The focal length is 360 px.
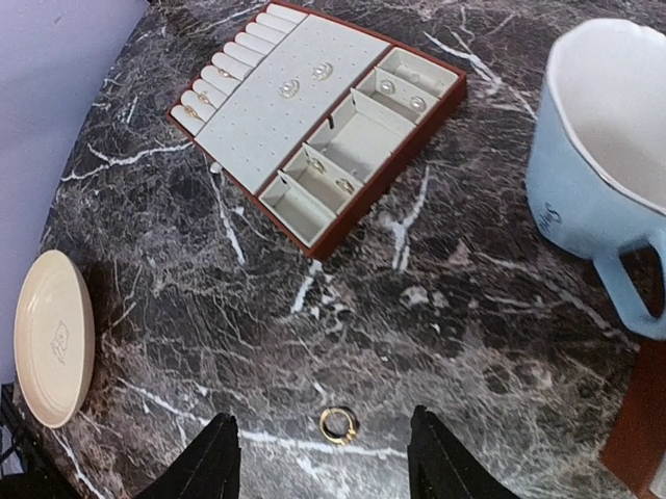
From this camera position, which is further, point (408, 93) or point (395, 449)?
point (408, 93)

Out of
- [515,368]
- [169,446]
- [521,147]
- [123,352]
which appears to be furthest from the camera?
[123,352]

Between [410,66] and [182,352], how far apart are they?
0.27 meters

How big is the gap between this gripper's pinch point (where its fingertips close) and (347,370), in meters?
0.12

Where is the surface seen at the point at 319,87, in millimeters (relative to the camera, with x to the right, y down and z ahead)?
(-2, -116, 236)

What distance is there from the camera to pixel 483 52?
220 mm

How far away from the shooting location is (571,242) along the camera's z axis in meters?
0.14

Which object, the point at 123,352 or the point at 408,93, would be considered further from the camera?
the point at 123,352

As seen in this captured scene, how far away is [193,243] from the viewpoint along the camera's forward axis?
10.85 inches

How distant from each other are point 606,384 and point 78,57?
71.6cm

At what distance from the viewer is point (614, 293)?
123 millimetres

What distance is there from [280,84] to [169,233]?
155mm

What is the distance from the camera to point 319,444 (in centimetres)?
20.3

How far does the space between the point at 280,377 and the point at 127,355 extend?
0.16m

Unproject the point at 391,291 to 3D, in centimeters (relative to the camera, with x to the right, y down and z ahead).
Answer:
(4.1, 2.5, 21.0)

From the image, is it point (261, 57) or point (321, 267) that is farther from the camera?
point (261, 57)

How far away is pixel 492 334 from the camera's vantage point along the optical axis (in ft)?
0.60

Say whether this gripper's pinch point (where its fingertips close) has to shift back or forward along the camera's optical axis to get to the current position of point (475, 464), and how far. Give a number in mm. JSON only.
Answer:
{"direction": "back", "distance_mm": 30}

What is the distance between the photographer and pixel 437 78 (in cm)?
21.3

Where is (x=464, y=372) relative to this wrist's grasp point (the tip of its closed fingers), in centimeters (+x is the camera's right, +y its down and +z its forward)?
(8.0, 1.8, 9.0)

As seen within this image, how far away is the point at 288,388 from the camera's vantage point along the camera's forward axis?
22.0 cm

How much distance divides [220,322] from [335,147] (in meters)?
0.15

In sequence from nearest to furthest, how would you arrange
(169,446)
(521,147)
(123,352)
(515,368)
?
(515,368)
(521,147)
(169,446)
(123,352)

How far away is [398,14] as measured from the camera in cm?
25.5

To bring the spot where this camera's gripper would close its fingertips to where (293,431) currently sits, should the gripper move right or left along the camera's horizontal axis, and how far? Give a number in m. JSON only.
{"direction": "left", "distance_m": 0.020}

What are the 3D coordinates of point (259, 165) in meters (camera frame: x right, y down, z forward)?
(-0.044, -0.058, 0.238)

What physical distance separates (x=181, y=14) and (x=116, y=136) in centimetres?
19.5
